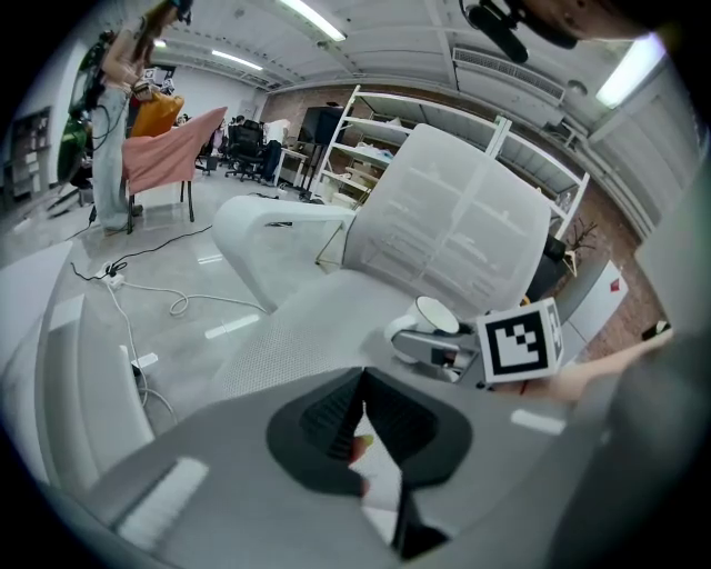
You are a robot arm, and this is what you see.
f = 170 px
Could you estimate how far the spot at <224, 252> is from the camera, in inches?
6 in.
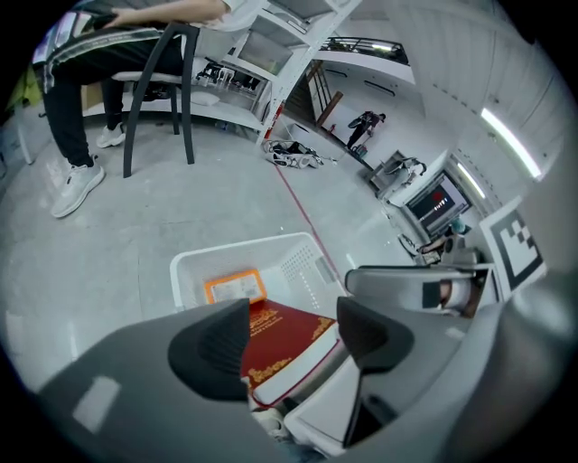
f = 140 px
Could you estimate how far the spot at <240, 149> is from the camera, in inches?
37 in.
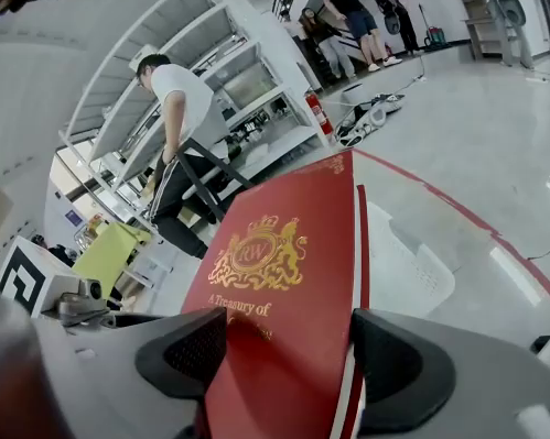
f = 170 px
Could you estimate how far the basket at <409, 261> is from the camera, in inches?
10 in.
